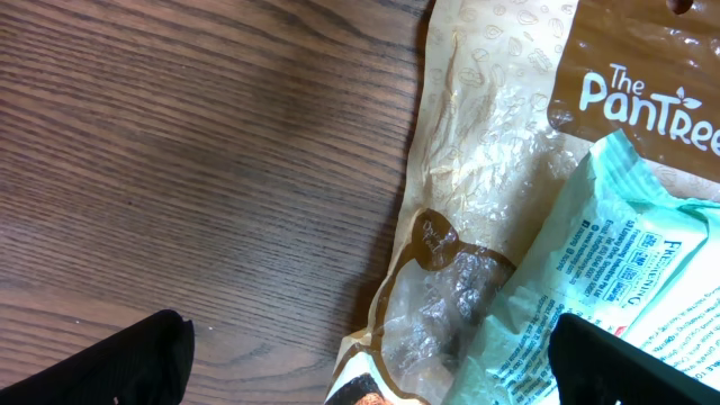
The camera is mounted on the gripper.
Turned upside down by a half turn, would the image show the mint-green packet seen at column 628, row 240 in its left half?
yes
If the brown snack bag seen at column 554, row 72 were slid straight up to the top edge of the photo, would it still be in the left half?
no
Suppose you stand behind the camera facing the same way. Which shoulder, left or right, is the brown snack bag seen at column 554, row 72 closer to?
right
Which way should the mint-green packet seen at column 628, row 240 slide to get farther from the centre of the photo, left or right?
right
